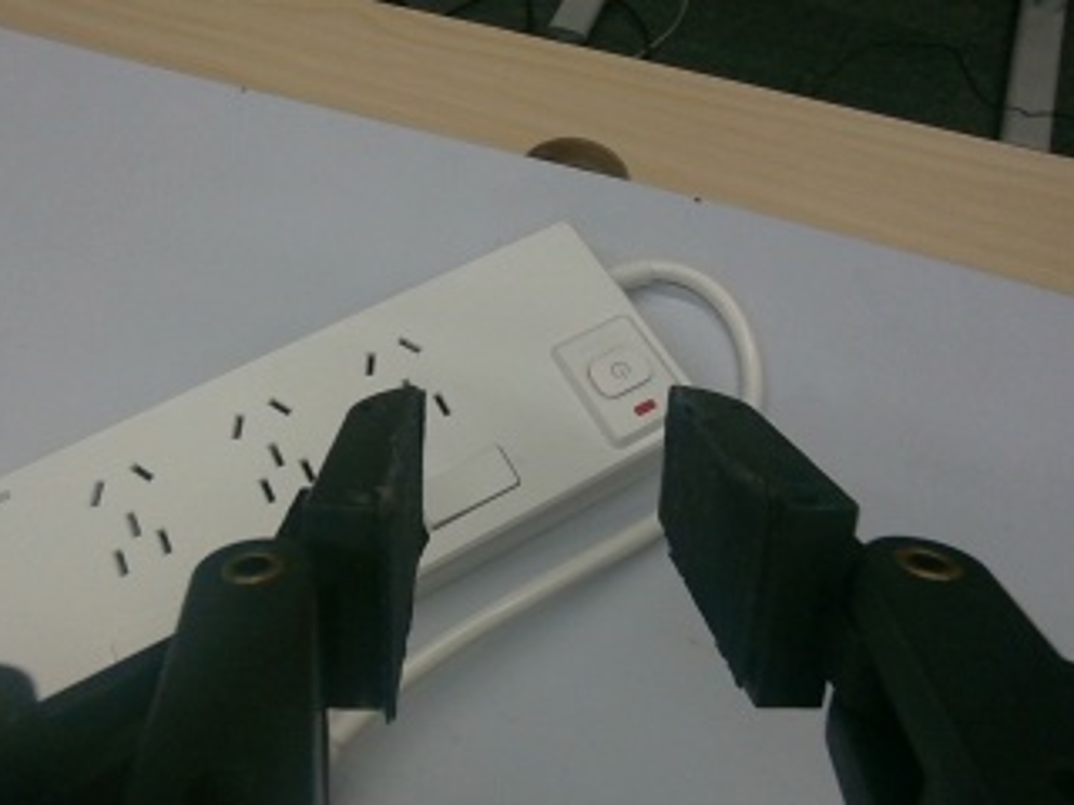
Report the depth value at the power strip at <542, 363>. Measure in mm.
The depth is 224 millimeters.
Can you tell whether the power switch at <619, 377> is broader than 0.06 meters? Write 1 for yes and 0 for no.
0
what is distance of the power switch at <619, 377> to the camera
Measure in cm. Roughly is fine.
I'd say 22 centimeters.
